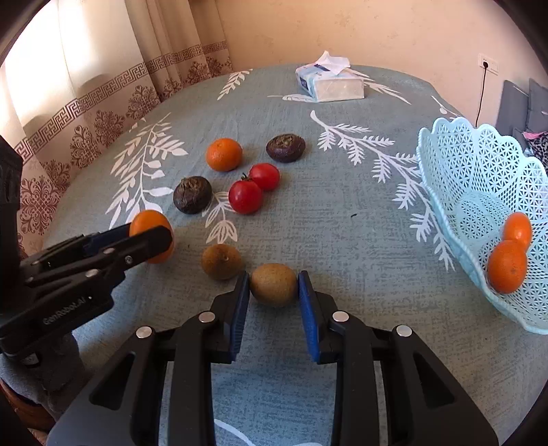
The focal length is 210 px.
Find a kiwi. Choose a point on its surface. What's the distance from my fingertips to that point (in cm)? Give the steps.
Where the fingertips would meet: at (272, 283), depth ≈ 12.9 cm
Kiwi: at (273, 284), depth ≈ 11.2 cm
Forward = object depth − fingertip depth = 11.2 − 12.9 = -1.7 cm
Right of the fingertips ≈ 0.0 cm
Down from the fingertips ≈ -0.4 cm
Straight-line distance = √(forward² + right² + down²) = √((-1.7)² + 0.0² + (-0.4)²) = 1.7 cm
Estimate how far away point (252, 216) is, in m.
0.180
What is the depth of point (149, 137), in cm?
35.7
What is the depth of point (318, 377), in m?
0.091
